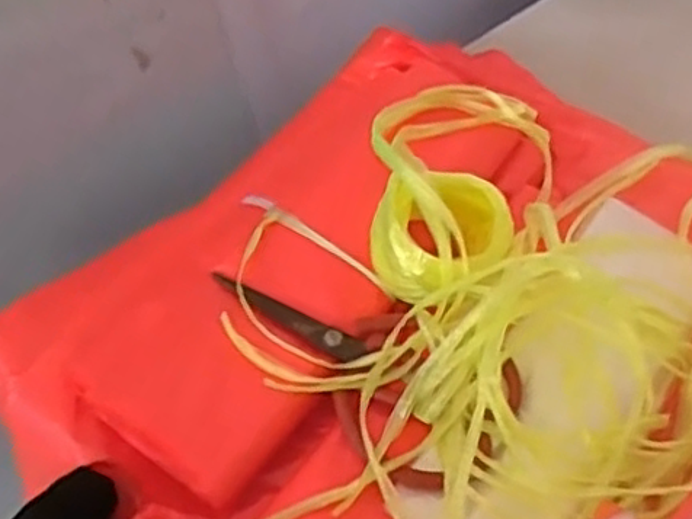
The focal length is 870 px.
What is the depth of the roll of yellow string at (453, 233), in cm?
56.2
